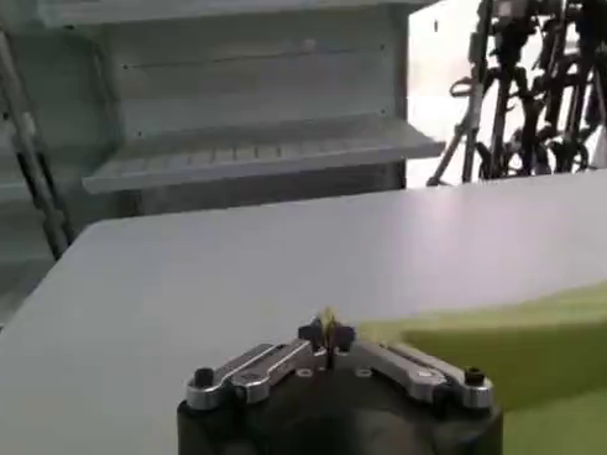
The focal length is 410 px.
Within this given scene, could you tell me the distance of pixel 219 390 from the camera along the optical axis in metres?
0.127

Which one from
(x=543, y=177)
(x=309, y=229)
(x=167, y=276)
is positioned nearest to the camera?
(x=167, y=276)

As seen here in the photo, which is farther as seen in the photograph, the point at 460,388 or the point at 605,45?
the point at 605,45

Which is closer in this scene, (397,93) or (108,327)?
(108,327)

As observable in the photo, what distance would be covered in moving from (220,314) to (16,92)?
71.8 cm

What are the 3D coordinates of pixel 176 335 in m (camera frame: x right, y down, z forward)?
(-0.109, 0.093, 0.348)

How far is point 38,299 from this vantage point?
1.348 feet

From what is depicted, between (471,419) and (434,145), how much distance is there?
3.288 ft

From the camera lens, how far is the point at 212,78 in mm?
1243

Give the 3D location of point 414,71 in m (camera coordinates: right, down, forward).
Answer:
(0.359, -0.505, 1.322)

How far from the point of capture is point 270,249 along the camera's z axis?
47.5 cm

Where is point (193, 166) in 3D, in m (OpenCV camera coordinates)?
(-0.272, -0.151, 1.010)

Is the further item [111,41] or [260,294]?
[111,41]

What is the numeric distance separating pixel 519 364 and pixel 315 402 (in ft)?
0.551

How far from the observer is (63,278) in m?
0.445

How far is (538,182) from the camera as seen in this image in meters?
0.607

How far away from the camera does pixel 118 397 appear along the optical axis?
0.955 feet

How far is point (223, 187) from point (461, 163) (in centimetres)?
82.5

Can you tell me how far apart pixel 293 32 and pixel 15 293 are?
1.118 meters

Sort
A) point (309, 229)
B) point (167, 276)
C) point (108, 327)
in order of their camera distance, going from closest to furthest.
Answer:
point (108, 327), point (167, 276), point (309, 229)

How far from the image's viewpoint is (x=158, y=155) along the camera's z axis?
110.8cm

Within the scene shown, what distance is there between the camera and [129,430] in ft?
0.869

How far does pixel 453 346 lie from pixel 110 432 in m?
0.224
